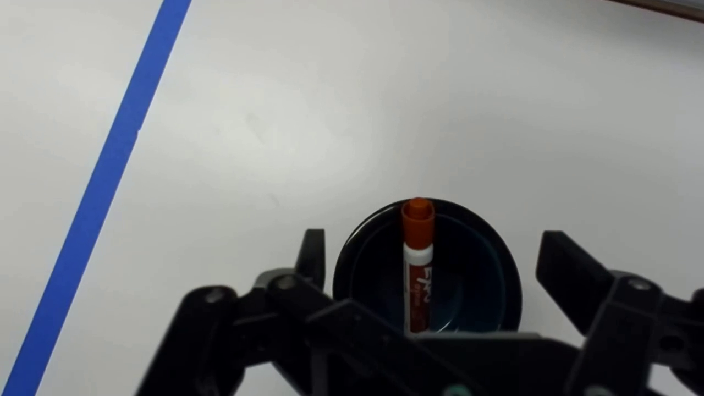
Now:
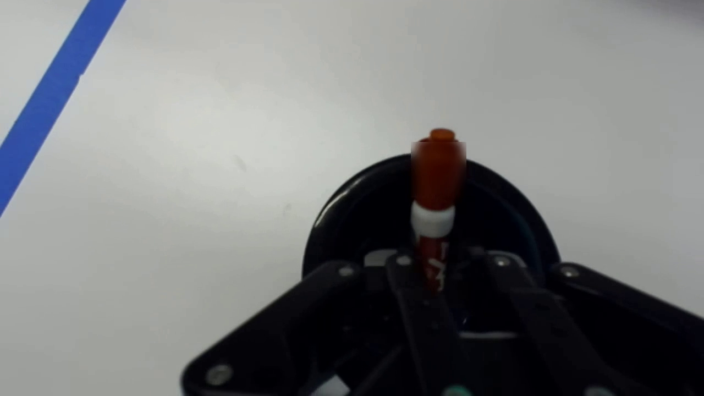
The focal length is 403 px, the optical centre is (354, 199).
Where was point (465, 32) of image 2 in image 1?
[455, 70]
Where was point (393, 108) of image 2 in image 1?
[395, 143]
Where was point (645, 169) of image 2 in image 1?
[608, 184]
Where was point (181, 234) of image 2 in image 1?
[232, 257]
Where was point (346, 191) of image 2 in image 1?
[361, 238]
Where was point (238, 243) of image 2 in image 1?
[277, 262]
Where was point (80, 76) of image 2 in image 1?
[138, 131]
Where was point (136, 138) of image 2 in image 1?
[189, 181]
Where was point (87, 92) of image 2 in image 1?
[145, 144]
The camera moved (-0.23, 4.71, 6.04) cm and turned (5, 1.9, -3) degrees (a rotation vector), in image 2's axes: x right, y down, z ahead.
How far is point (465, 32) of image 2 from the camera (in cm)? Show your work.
Match in image 1: (455, 70)
Lens distortion: small
Without the rotation = (455, 70) rotated by (-5, -1.9, 3) degrees = (444, 114)
Disparity in y = 114 - 32 = 82 px
Pixels from centre = 114 - 199 = -85 px
Depth = (focal length * move down - pixels from centre * move ahead) / disparity = (403 * 4.71 - (-85) * 6.04) / 82 = (1898.13 - (-513.4)) / 82 = 2411.53 / 82 = 29.4 cm
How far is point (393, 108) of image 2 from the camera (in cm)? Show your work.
Match in image 1: (395, 143)
Lens distortion: small
Without the rotation = (395, 143) rotated by (-5, -1.9, 3) degrees = (383, 180)
Disparity in y = 180 - 108 = 72 px
Pixels from centre = 180 - 199 = -19 px
Depth = (focal length * move down - pixels from centre * move ahead) / disparity = (403 * 4.71 - (-19) * 6.04) / 72 = (1898.13 - (-114.76)) / 72 = 2012.89 / 72 = 28.0 cm
